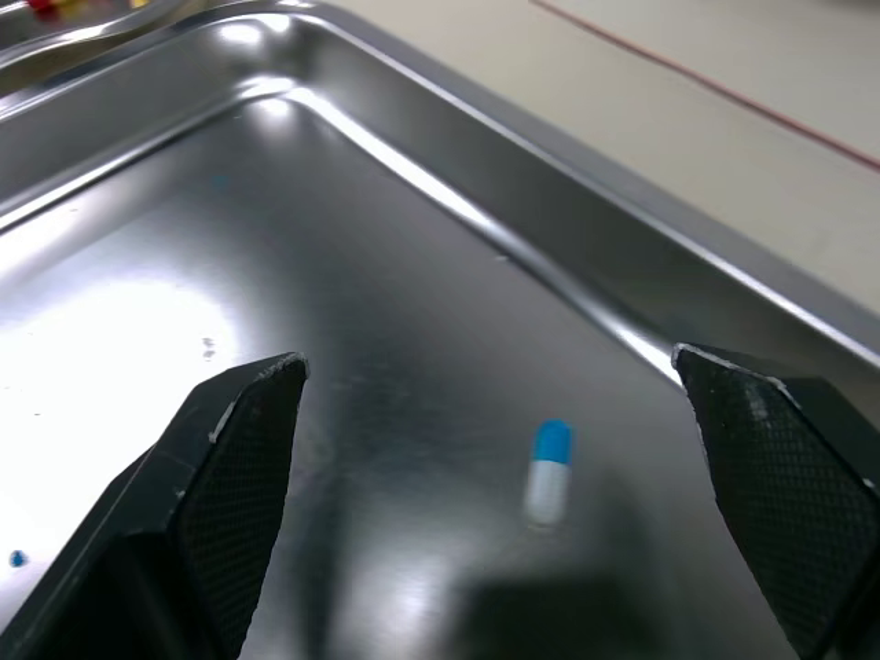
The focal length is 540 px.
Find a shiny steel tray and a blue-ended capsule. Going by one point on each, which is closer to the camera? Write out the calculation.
Shiny steel tray: pixel (261, 182), depth ≈ 17.7 cm
Blue-ended capsule: pixel (552, 459), depth ≈ 11.7 cm
Comparison: 11.7 < 17.7
Answer: blue-ended capsule
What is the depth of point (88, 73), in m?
0.180
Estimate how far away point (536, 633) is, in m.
0.100
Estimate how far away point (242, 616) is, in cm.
6.9
